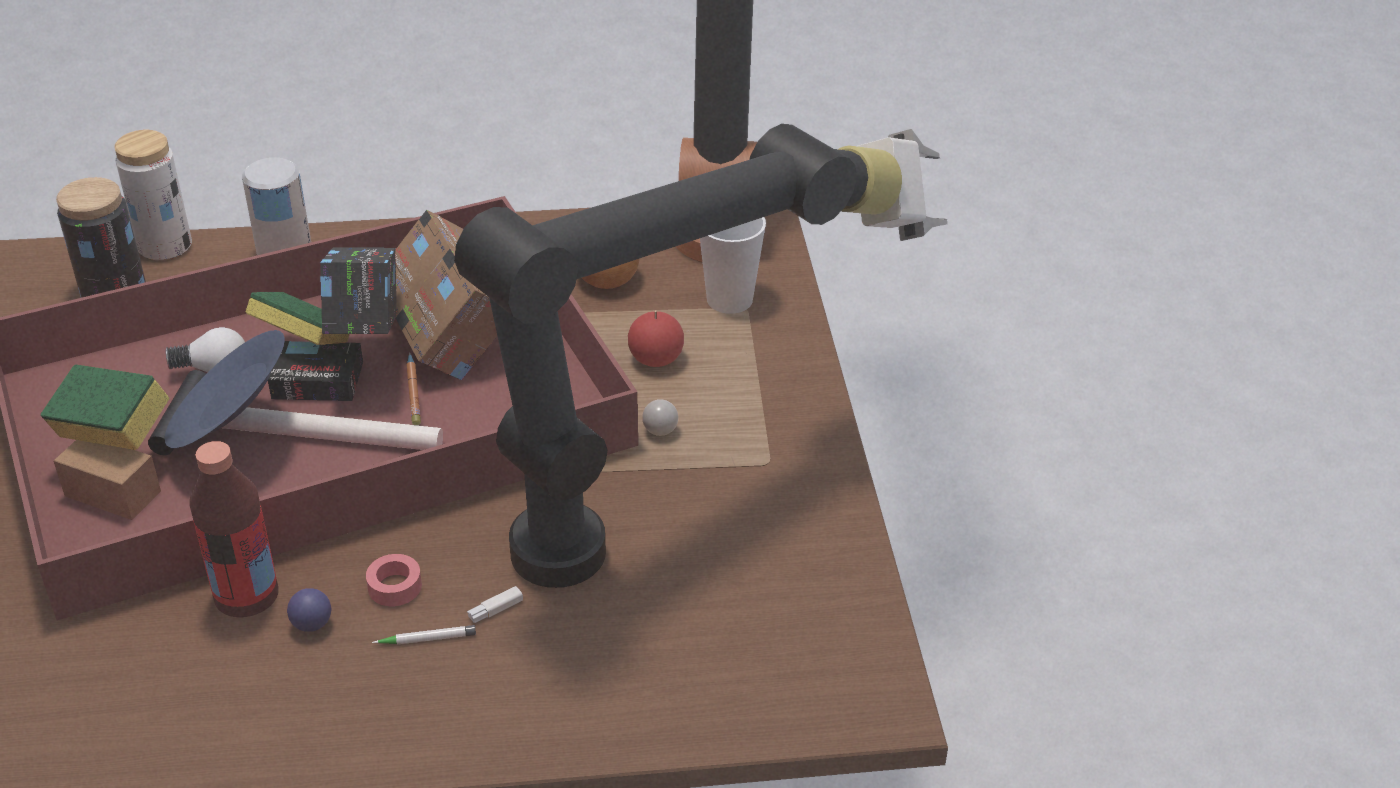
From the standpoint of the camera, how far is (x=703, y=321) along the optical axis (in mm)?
1962

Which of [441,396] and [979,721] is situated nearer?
[441,396]

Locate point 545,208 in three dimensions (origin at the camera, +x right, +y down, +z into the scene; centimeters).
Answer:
(-33.7, -40.5, 368.2)

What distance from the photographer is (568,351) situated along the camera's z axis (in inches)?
75.27

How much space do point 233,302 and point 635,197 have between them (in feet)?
2.177

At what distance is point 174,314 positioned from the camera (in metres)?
1.918

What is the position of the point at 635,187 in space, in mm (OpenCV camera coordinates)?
(-143, -459, 3749)

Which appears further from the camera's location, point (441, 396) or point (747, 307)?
point (747, 307)

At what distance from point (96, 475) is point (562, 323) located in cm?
53.1

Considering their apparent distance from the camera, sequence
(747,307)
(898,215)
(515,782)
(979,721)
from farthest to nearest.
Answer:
(979,721) → (747,307) → (898,215) → (515,782)

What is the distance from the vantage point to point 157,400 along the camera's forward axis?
1703mm

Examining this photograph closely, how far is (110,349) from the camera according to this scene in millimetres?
1906

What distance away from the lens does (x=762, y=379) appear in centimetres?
188.4

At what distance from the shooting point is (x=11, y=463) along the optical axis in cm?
176.6

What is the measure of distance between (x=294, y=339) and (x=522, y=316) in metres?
0.609

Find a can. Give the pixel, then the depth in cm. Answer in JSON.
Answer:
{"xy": [275, 205], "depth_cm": 196.9}

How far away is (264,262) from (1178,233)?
229.9 cm

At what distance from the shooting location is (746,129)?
198.8cm
